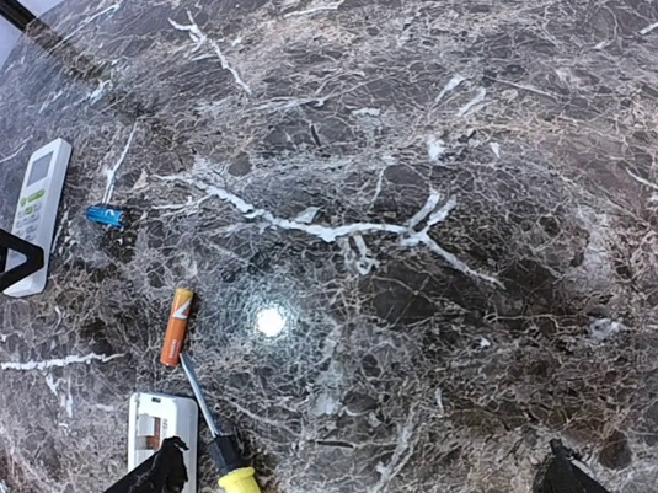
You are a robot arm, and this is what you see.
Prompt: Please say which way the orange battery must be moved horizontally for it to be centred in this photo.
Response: right

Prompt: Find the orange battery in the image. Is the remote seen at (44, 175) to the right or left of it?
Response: left

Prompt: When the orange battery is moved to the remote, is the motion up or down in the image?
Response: up

